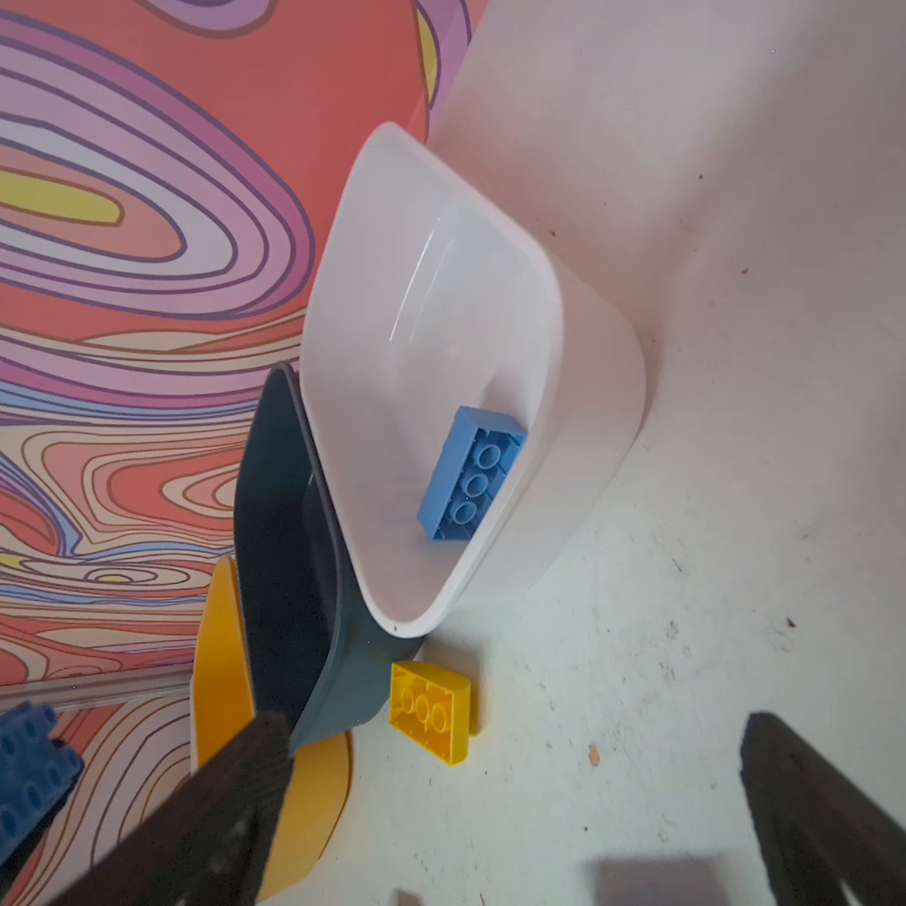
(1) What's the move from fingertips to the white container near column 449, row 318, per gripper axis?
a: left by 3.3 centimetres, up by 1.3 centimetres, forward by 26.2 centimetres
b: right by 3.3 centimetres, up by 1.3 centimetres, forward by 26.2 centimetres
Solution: a
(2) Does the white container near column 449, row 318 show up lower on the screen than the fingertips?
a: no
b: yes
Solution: a
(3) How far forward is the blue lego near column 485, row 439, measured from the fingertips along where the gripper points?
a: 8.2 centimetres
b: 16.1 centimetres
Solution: b
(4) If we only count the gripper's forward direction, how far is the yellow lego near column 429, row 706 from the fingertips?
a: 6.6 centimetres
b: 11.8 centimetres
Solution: b
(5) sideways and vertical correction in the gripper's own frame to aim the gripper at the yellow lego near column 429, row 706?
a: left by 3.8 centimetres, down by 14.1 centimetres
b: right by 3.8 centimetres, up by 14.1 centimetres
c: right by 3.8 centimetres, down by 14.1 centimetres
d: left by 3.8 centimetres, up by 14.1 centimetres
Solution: a
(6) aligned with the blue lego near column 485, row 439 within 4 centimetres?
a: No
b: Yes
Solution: b
